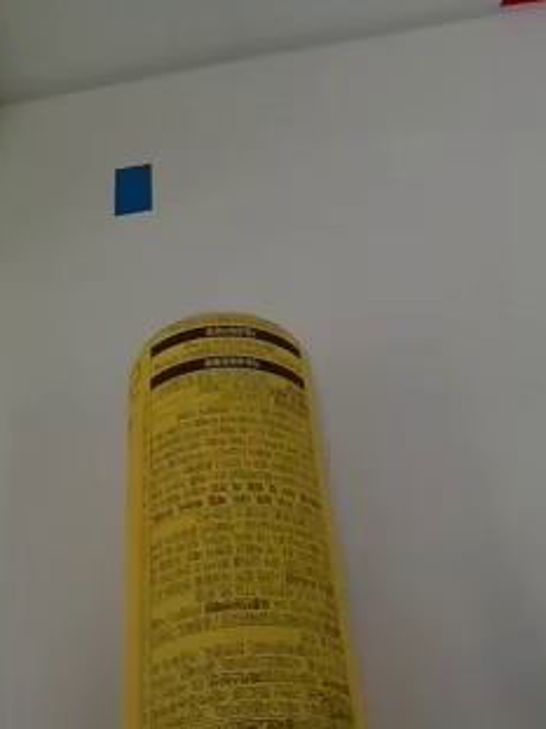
The estimated depth of the spot at (x=33, y=366) from the camera is 0.382 m.
In this image, the depth of the spot at (x=430, y=141) is roughly 0.452 m.
The picture puts the spot at (x=369, y=704) at a depth of 0.282 m.
The depth of the spot at (x=261, y=563) is 0.247 m.
The camera's distance to the spot at (x=315, y=465) comes out to 0.285 m.
Looking through the camera, the spot at (x=331, y=287) is about 0.395 m away.
